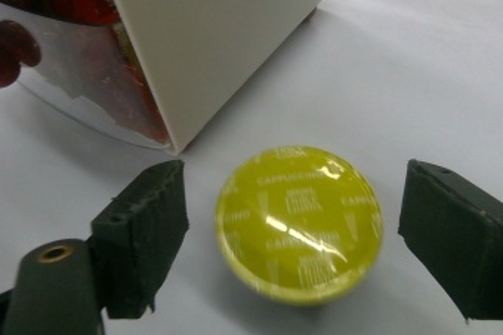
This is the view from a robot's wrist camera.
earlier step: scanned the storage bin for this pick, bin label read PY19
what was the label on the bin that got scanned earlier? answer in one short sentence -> the bin label was PY19.
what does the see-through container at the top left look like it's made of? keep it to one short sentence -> it looks like it's made of clear plastic.
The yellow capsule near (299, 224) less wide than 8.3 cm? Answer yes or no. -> Yes
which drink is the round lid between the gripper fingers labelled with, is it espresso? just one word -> cappuccino
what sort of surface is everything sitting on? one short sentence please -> everything is on a plain white surface.
